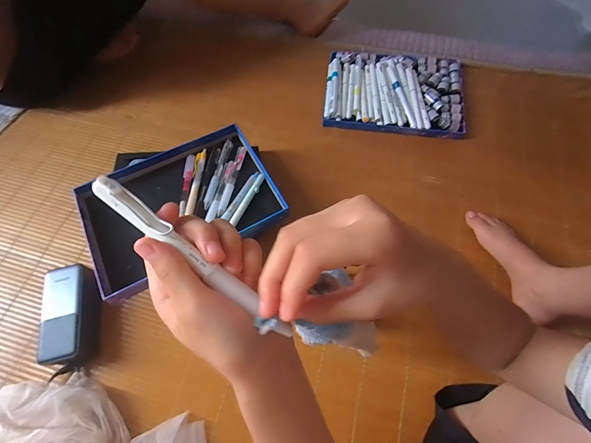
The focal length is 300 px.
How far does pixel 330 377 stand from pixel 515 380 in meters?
0.228

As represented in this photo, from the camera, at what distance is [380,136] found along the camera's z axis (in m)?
0.578

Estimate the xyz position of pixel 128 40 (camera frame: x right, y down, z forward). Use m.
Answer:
(-0.403, -0.439, 0.720)

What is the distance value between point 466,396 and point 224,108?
63.5cm

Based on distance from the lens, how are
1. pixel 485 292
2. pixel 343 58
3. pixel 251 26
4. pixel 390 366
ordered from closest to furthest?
pixel 485 292, pixel 390 366, pixel 343 58, pixel 251 26

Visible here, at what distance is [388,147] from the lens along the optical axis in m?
0.571

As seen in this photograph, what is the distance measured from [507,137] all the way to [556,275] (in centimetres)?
28.6

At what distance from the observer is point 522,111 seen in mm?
576

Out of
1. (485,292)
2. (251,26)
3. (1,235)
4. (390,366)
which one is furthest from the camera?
(251,26)

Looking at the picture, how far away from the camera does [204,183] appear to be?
469 mm

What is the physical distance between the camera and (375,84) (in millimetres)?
601

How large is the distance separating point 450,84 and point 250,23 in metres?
0.466

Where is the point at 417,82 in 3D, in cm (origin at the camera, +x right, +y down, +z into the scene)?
(24.4, -28.0, 59.8)

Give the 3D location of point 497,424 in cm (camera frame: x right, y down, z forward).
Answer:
(19.6, 19.8, 29.0)

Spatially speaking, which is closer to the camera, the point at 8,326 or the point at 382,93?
the point at 8,326

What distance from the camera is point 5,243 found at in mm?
494

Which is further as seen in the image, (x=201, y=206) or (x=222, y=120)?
(x=222, y=120)

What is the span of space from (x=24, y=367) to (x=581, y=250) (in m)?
0.848

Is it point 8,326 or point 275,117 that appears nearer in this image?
point 8,326

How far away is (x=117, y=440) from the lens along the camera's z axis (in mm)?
369

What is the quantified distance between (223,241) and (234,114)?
1.683ft

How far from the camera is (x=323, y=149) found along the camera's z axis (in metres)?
0.566

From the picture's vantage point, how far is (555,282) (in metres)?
0.364
